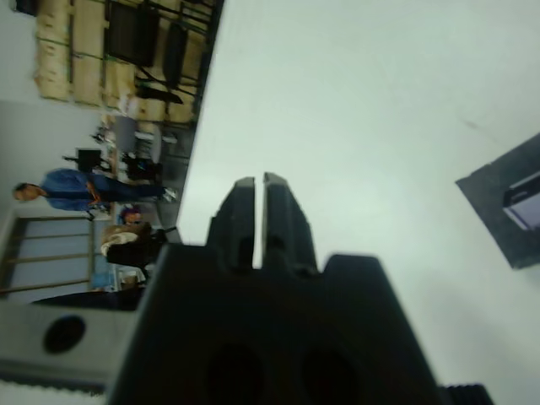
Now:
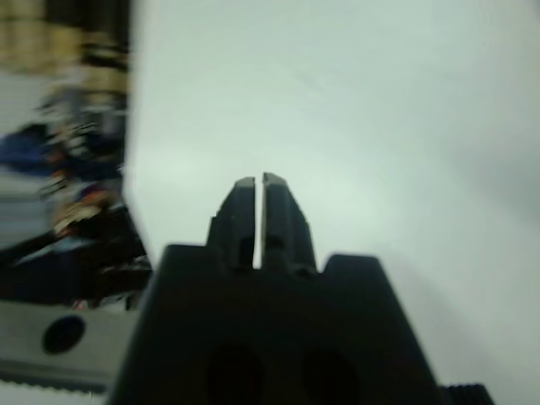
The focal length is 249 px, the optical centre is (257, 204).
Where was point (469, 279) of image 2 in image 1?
out of view
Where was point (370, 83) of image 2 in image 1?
out of view
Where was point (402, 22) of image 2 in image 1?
out of view
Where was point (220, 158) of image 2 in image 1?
[321, 209]
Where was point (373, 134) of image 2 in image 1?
out of view
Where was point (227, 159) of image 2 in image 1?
[331, 212]
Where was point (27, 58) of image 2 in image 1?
[85, 92]
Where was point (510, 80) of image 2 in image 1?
out of view
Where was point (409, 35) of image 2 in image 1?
out of view
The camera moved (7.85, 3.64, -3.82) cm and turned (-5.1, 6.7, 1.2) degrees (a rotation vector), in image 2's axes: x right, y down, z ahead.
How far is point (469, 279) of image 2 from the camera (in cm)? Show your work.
Same point in image 1: out of view, so can't triangulate
Depth by eye ≈ 13.9 cm
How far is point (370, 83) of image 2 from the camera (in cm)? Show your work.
Same point in image 1: out of view, so can't triangulate
Depth by eye ≈ 16.0 cm
